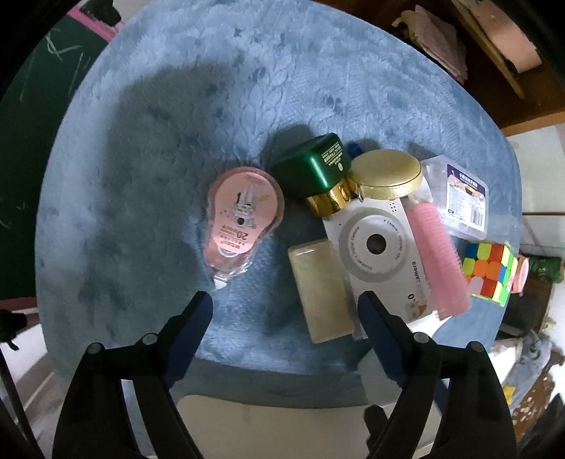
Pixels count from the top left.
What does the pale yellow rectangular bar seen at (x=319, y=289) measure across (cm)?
around 2.6 cm
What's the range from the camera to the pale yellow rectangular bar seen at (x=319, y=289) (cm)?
around 11.6 cm
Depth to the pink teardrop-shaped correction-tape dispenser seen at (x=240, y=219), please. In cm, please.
around 12.5 cm
